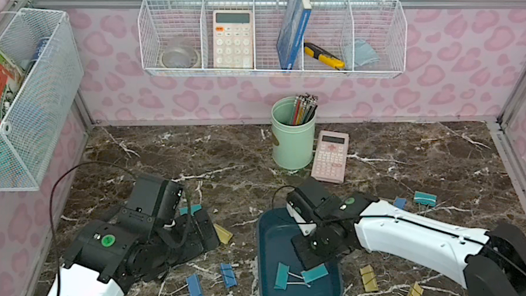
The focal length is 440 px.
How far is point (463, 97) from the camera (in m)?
1.23
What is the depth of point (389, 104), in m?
1.24
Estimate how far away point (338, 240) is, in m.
0.66
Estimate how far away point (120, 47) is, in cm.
106.7
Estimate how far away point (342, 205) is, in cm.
68.3
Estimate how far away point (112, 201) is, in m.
1.07
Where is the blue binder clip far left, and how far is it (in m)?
(194, 282), 0.924 m
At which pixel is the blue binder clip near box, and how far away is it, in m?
(227, 270), 0.939 m
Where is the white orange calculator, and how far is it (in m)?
(231, 30), 0.955 m
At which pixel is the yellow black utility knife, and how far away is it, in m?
(322, 55), 0.980 m
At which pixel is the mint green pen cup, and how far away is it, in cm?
(292, 122), 105.7 cm
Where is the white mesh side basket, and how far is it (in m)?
(13, 154), 0.740 m
